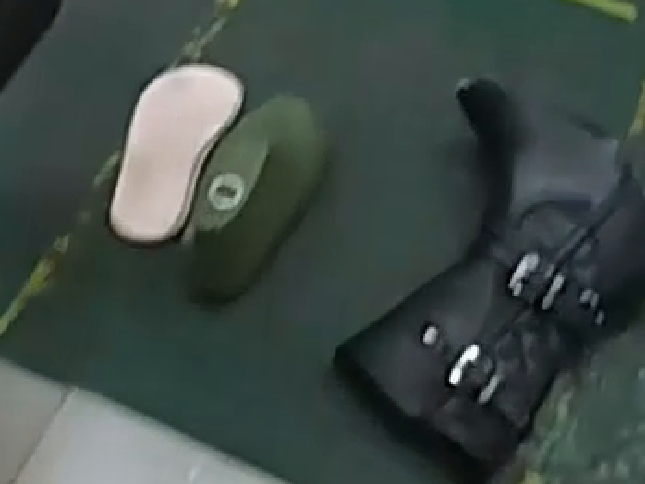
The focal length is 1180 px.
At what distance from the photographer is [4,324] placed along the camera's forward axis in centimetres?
60.3

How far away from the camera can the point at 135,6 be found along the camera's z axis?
2.510 ft

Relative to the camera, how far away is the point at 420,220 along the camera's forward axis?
0.663 meters

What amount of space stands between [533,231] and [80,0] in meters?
0.331

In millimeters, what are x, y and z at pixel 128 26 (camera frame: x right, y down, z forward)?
(-126, -140, 759)

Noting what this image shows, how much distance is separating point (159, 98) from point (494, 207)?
0.662 feet

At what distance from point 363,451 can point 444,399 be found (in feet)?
0.163

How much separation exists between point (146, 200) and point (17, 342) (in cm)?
10.8

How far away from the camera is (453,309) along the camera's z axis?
0.608m

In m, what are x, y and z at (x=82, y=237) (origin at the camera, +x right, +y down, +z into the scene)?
(-0.131, -0.002, 0.641)

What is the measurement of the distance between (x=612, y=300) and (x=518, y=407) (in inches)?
3.54

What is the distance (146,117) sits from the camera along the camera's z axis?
673 millimetres

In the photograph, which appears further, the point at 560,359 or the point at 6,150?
the point at 6,150

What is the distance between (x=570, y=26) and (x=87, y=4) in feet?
1.019

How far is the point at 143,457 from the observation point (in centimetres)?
53.1

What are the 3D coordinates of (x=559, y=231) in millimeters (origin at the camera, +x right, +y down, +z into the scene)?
(125, -6, 630)

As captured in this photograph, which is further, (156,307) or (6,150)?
(6,150)

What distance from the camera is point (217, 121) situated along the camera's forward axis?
678 mm

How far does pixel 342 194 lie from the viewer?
672 mm

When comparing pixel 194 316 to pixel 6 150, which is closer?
pixel 194 316

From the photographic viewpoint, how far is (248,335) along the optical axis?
62.8cm
